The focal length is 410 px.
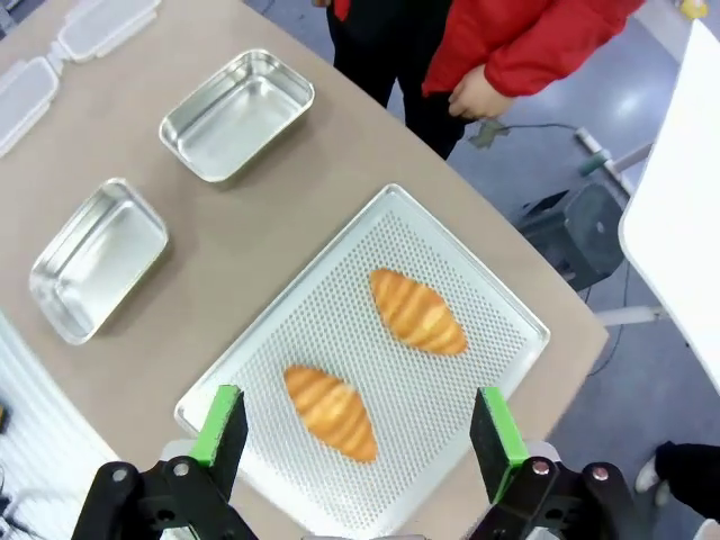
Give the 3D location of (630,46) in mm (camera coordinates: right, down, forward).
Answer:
(1804, -1550, 1978)

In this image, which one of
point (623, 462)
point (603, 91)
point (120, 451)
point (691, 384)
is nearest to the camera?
point (120, 451)

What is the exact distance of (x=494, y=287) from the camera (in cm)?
53.3

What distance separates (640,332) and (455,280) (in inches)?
64.44

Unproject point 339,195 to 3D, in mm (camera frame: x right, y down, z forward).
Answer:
(-28, -107, 520)

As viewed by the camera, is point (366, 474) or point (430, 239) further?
point (430, 239)

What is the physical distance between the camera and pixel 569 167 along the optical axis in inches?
66.62

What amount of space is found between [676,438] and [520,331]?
1933 mm

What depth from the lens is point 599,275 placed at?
111.9cm

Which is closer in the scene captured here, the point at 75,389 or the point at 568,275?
the point at 75,389

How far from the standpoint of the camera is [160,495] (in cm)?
8.1

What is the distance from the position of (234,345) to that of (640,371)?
1879mm

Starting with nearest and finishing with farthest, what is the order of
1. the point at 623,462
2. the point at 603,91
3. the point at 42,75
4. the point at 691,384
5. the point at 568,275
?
1. the point at 42,75
2. the point at 568,275
3. the point at 623,462
4. the point at 691,384
5. the point at 603,91

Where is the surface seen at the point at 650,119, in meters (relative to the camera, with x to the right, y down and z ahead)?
(1.736, -0.949, 1.872)

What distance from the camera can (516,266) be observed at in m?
0.548

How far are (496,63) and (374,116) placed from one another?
20.8cm

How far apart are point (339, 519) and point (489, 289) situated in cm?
36.1

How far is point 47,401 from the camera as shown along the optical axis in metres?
0.518

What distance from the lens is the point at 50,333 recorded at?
1.407 feet

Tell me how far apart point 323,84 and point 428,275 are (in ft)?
1.016

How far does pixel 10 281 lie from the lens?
1.397ft

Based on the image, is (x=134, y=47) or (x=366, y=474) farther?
(x=134, y=47)

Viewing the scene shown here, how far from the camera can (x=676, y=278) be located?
60.6 centimetres
